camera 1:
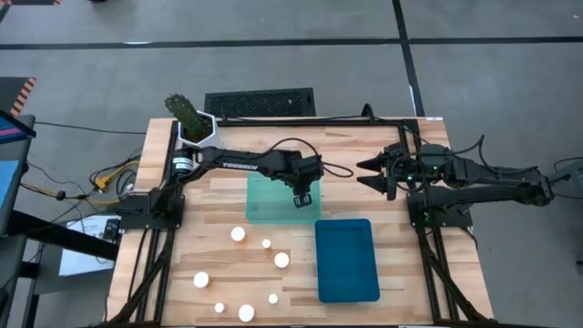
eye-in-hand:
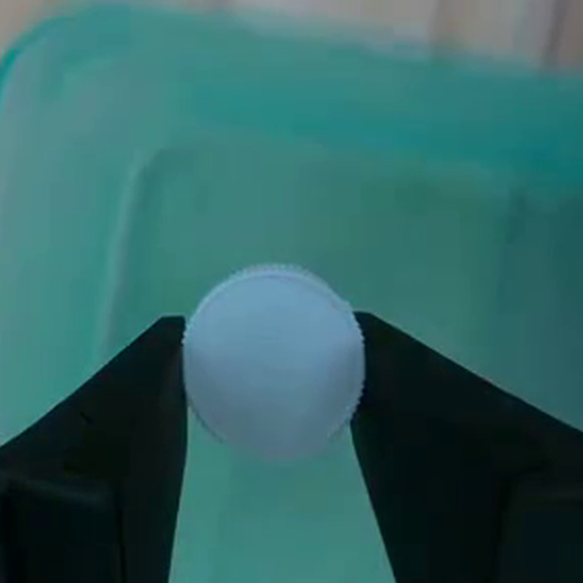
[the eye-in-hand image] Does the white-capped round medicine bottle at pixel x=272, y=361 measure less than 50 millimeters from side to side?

yes

